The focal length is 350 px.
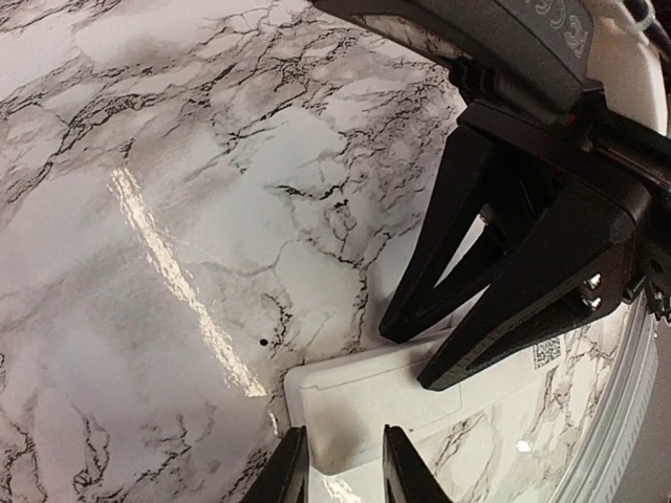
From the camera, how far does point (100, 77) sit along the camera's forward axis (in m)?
0.103

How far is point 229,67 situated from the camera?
0.424 ft

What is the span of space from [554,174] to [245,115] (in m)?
0.112

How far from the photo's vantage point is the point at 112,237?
99 millimetres

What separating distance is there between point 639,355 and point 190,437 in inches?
16.02

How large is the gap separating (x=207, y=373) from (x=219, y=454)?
28mm

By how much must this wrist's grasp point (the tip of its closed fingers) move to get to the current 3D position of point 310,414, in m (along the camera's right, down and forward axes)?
(-0.010, -0.007, 0.005)

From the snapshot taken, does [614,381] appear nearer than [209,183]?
No

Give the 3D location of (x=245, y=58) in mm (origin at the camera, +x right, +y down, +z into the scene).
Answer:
(-42, -88, 134)

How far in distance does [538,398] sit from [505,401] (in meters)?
0.034

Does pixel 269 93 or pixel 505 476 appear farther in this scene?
pixel 505 476

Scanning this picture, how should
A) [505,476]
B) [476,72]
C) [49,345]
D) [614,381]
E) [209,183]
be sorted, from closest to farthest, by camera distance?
[476,72]
[49,345]
[209,183]
[505,476]
[614,381]

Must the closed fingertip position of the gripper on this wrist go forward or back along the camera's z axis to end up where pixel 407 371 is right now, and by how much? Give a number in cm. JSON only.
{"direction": "forward", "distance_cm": 2.2}

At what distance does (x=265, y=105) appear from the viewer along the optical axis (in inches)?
5.27

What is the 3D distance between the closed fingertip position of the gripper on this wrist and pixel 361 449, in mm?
13

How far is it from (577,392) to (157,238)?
26.6cm

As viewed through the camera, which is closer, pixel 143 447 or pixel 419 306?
pixel 143 447

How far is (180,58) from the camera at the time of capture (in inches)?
4.73

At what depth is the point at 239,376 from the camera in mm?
110

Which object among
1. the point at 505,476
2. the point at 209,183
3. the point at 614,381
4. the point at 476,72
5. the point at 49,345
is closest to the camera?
the point at 476,72

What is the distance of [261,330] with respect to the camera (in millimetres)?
117

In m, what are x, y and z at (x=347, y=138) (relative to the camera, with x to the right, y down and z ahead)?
(0.003, -0.052, 0.149)

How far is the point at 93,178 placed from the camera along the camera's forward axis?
3.89 inches

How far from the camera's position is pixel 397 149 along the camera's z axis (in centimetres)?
16.1

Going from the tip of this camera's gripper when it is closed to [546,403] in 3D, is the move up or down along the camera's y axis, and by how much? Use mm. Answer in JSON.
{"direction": "down", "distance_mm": 36}

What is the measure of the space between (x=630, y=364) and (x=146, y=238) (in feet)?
1.309

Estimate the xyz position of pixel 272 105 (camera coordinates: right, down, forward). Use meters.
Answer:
(-0.029, -0.063, 0.135)
